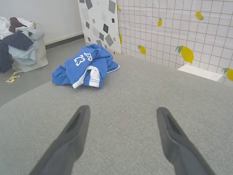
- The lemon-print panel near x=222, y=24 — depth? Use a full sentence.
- The lemon-print panel near x=222, y=24 lies at roughly 31 inches from the camera.
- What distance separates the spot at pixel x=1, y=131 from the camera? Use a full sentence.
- The depth of the spot at pixel x=1, y=131 is 15 inches.
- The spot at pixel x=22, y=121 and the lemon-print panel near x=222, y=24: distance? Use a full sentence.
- Between the spot at pixel x=22, y=121 and the lemon-print panel near x=222, y=24, the distance is 36 inches.
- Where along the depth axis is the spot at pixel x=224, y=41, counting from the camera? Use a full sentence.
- The camera's distance to the spot at pixel x=224, y=41 comes out to 32 inches.
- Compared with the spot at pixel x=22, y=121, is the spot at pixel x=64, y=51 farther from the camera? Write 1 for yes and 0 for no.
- 1
